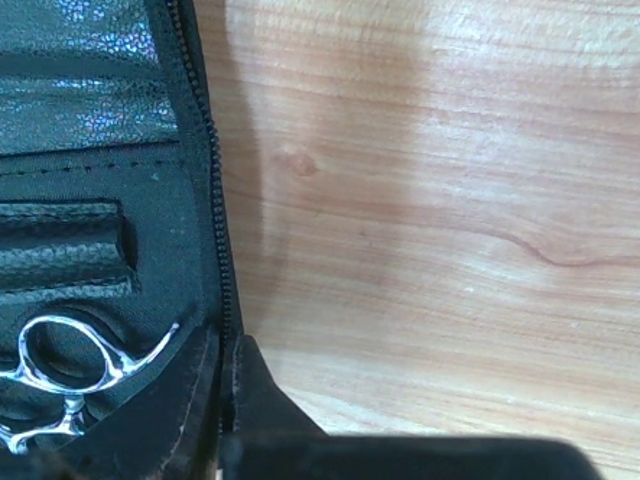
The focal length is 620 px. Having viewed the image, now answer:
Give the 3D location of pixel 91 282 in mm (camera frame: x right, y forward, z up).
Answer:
(-54, 142, -10)

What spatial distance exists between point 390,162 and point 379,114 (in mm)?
10

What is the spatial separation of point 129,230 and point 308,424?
0.071 meters

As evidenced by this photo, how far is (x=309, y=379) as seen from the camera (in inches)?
6.19

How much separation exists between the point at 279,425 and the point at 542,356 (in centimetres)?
8.5

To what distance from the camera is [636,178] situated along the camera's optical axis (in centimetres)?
13.1

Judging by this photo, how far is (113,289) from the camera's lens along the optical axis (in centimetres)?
14.2

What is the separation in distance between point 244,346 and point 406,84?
0.203ft

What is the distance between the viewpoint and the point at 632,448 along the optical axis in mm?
160

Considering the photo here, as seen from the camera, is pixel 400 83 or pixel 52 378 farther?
pixel 52 378

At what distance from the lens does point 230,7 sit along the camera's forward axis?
120 mm

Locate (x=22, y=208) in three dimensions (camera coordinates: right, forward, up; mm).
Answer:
(-68, 136, 7)

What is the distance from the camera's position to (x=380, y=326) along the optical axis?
14.9cm

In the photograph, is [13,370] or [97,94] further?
[13,370]

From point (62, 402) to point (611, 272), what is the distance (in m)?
0.134

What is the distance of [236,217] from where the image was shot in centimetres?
13.9

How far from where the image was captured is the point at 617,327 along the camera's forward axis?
0.145 metres

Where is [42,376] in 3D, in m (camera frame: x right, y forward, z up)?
(-0.070, 0.148, -0.034)

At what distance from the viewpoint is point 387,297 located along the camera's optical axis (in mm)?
146

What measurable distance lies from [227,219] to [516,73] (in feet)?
0.214

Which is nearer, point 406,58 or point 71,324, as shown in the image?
point 406,58
